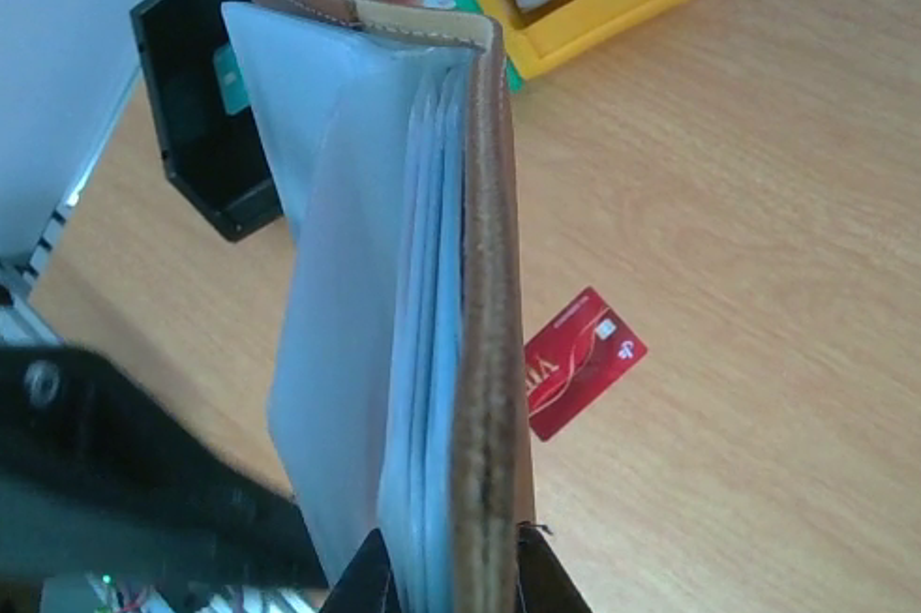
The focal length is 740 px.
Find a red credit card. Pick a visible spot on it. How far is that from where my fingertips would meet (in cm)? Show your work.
Where the fingertips would meet: at (453, 563), depth ≈ 9.5 cm
Red credit card: at (586, 349), depth ≈ 44.5 cm
Ahead = object depth - fingertip depth = 44.5 - 9.5 = 35.0 cm
Right of the fingertips ≈ 8.2 cm
Down from the fingertips ≈ -0.5 cm
Straight-line distance = √(ahead² + right² + down²) = √(35.0² + 8.2² + (-0.5)²) = 36.0 cm
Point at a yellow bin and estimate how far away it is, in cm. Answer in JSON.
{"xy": [543, 36], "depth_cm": 43.2}
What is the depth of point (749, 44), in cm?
42.2
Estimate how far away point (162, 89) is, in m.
0.521
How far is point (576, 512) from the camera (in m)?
0.437
